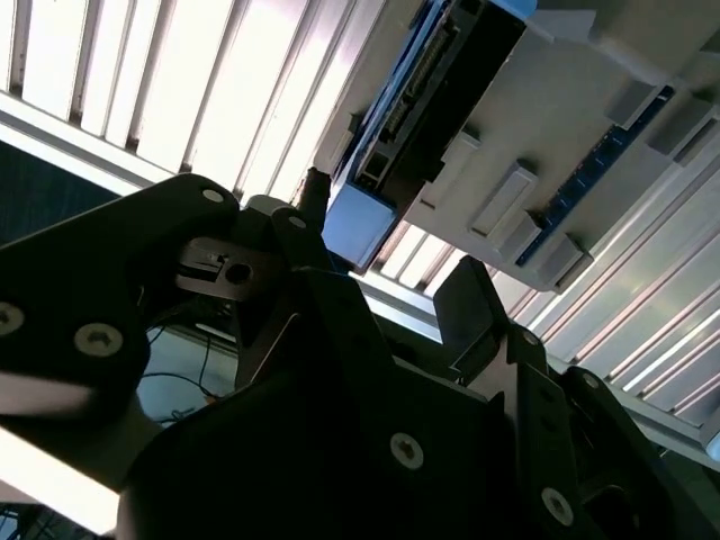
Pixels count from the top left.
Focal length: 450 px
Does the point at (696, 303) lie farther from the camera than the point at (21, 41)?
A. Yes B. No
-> A.
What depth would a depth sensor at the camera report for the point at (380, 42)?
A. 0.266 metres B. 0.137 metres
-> A.
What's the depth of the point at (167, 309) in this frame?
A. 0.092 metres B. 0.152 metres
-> A.
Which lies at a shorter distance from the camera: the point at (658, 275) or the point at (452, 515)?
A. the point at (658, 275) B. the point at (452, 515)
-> B.
